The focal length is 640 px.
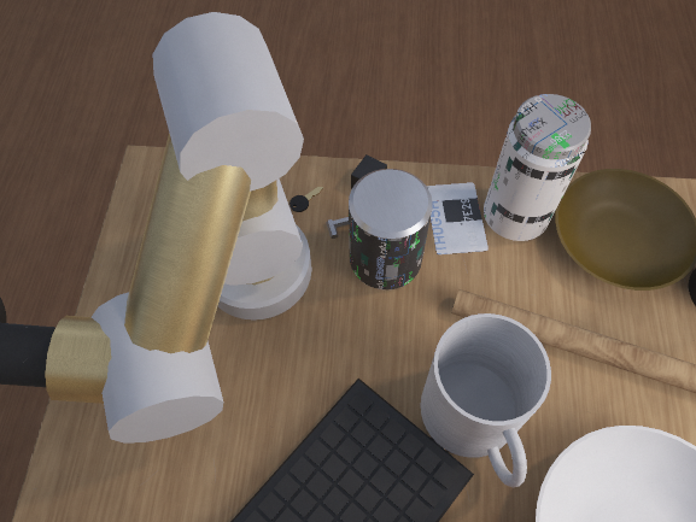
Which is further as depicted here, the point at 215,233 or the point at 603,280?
the point at 603,280

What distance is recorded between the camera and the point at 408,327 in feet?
2.052

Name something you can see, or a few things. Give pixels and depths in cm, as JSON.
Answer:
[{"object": "key", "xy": [303, 200], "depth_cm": 69.3}, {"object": "mug", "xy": [485, 387], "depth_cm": 59.2}, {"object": "jar", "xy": [536, 165], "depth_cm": 55.4}, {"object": "bowl", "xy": [629, 229], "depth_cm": 67.0}]

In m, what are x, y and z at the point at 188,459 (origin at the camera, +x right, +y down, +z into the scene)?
(-0.140, 0.176, 0.569)

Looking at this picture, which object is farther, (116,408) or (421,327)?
(421,327)

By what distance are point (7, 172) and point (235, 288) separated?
1395 millimetres

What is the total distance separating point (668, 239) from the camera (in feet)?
2.163

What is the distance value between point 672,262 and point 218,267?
456 millimetres

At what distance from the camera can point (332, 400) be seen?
1.942ft

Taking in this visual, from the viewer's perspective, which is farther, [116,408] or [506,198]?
[506,198]

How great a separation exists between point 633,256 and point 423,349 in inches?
9.46

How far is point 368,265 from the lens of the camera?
0.605 m

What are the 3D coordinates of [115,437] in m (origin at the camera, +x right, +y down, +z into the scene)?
(-0.168, 0.127, 0.466)

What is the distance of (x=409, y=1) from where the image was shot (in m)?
2.016

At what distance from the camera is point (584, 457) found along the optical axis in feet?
1.778

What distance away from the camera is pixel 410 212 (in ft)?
1.830

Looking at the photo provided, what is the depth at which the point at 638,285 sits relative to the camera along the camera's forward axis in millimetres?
625

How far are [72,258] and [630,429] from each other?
1.407 meters
